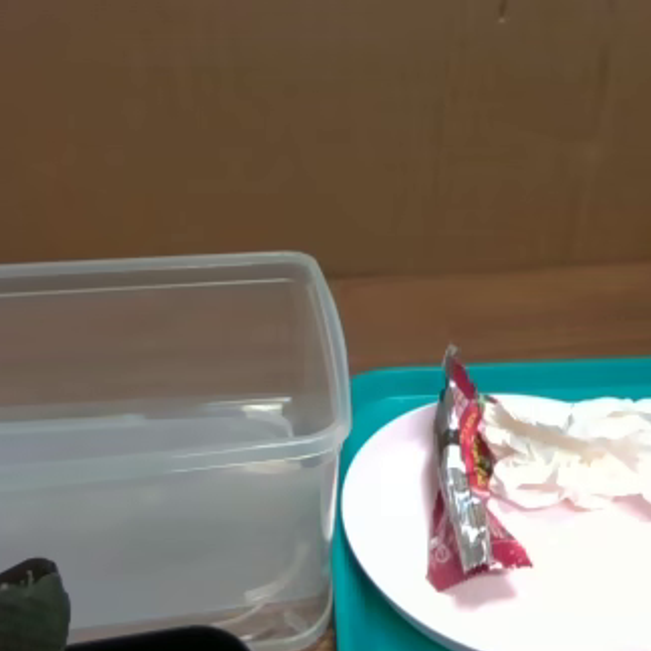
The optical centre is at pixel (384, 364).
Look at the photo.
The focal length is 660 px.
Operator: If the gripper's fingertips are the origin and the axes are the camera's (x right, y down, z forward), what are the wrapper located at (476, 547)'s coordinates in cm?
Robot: (4.1, 4.6, 19.0)
